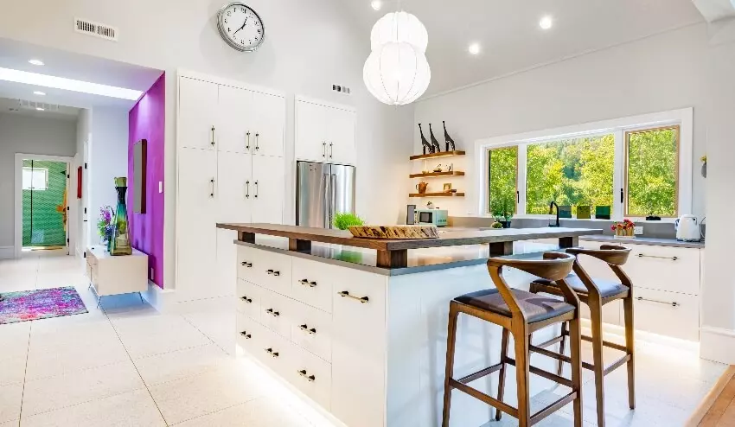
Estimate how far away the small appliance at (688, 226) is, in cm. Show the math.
Opposite edges: (688, 214), (688, 241)
Actual size ≈ 23.0 cm
Size in the image = 241 - 214 = 27 px
Focal length ≈ 410 px
Distance = focal length × actual size / size in the image = 410 × 23.0 / 27 = 349.3 cm
